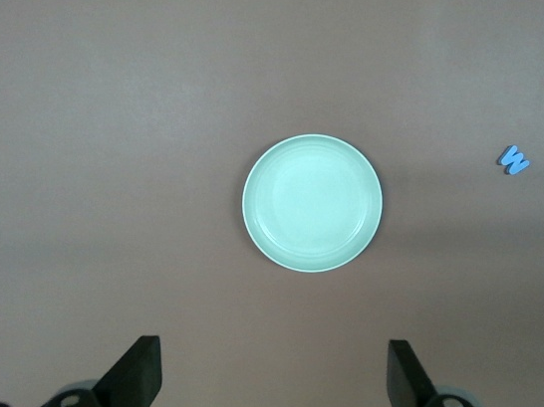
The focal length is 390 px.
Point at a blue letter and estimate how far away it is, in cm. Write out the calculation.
Pixel: (513, 159)
Edge pixels: (504, 151), (520, 170)
Span in pixels = √((520 − 504)² + (170 − 151)²) = 25 px
True span ≈ 3.9 cm
Distance from the camera = focal length × true span ÷ span in pixels = 390 × 3.9 ÷ 25 = 60.8 cm
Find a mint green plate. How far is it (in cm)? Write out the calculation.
Pixel: (312, 194)
Edge pixels: (263, 251), (361, 153)
Span in pixels = √((361 − 263)² + (251 − 153)²) = 139 px
True span ≈ 20.0 cm
Distance from the camera = focal length × true span ÷ span in pixels = 390 × 20.0 ÷ 139 = 56.1 cm
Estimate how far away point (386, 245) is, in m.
0.59
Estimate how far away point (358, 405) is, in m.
0.64
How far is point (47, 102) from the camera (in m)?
0.54
